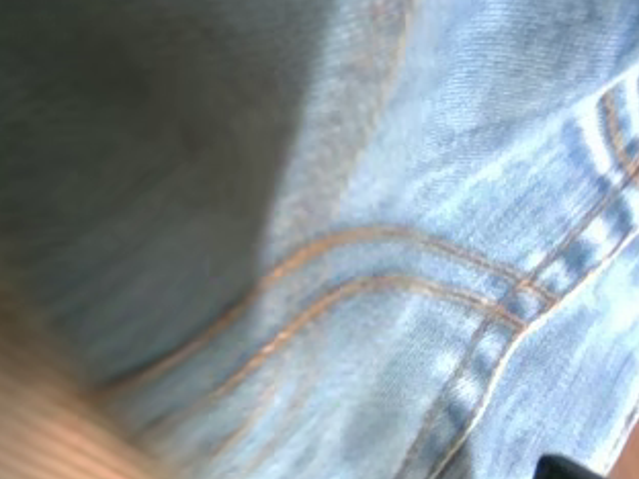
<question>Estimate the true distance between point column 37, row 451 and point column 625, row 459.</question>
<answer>approx 371 millimetres</answer>
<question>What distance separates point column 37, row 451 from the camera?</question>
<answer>That's 114 millimetres.</answer>
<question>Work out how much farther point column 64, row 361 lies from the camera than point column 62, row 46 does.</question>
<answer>It's 21 millimetres deeper.</answer>
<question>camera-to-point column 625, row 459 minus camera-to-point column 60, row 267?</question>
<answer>My estimate is 295 millimetres.</answer>
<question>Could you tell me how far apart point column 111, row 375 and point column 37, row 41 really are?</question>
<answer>61 millimetres or so.</answer>
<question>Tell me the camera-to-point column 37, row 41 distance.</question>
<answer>Somewhere near 89 millimetres.</answer>
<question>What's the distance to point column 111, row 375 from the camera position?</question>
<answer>119 millimetres from the camera.</answer>
